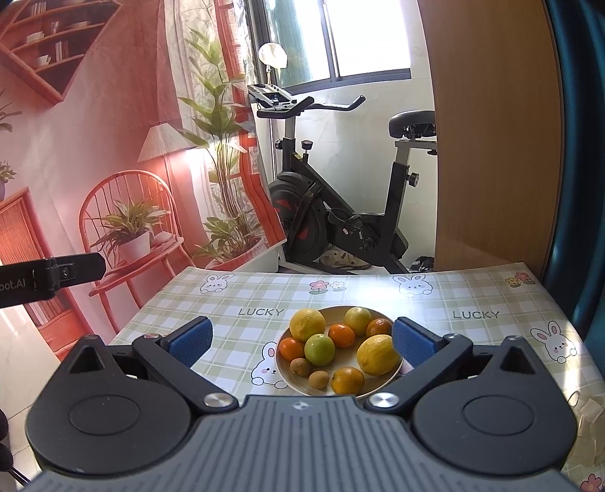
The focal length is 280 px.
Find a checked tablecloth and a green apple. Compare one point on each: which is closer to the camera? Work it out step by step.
Checked tablecloth: pixel (242, 329), depth ≈ 48.9 cm
Green apple: pixel (320, 349), depth ≈ 37.1 cm
Depths: 37.1 < 48.9
Closer to the camera: green apple
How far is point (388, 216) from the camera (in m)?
1.077
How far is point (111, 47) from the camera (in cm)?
62.4
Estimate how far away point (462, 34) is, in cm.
38.7
